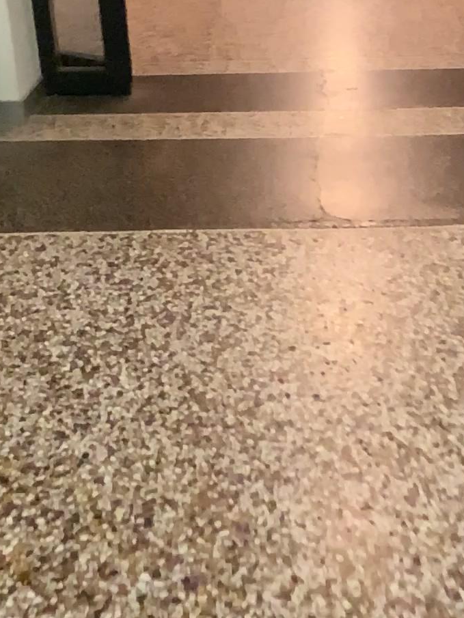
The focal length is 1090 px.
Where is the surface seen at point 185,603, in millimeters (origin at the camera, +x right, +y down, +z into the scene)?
(-72, 469, 1826)

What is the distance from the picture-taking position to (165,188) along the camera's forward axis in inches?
131

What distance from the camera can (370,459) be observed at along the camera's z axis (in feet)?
6.98

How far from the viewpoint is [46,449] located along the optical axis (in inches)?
86.9

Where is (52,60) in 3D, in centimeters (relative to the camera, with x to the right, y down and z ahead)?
(-71, -98, 431)

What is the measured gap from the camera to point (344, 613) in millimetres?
1781

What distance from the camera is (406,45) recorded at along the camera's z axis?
455 cm

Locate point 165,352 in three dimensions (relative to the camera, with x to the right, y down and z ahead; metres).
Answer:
(-0.15, 0.10, 2.51)

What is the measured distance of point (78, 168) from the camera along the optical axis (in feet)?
11.5

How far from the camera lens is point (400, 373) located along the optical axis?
2381 millimetres

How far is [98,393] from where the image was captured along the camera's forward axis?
2374 millimetres

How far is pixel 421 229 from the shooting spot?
298 cm
